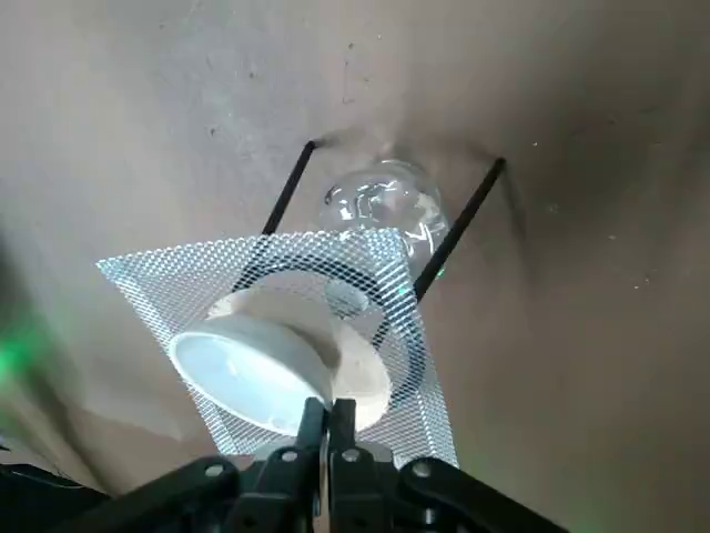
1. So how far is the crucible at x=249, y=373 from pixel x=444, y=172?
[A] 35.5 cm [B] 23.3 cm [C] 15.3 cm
C
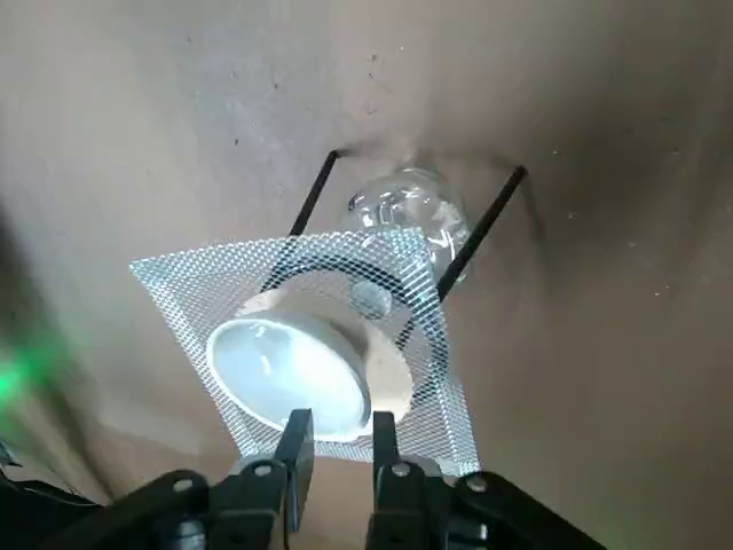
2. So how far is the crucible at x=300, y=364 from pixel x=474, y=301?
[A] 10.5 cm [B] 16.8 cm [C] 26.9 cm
B
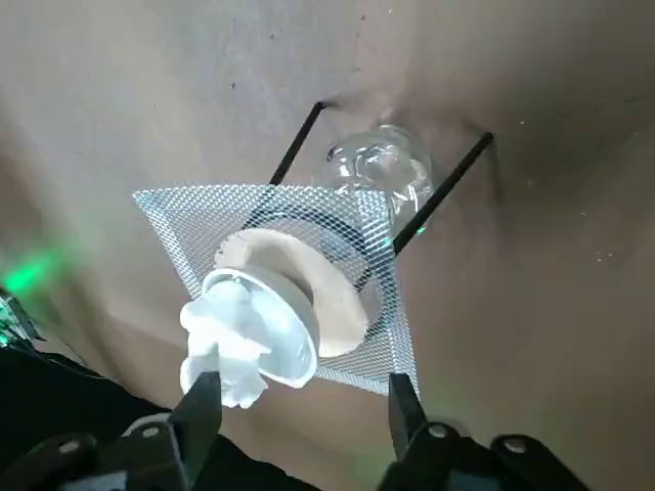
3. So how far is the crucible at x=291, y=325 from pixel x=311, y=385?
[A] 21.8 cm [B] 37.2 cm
B
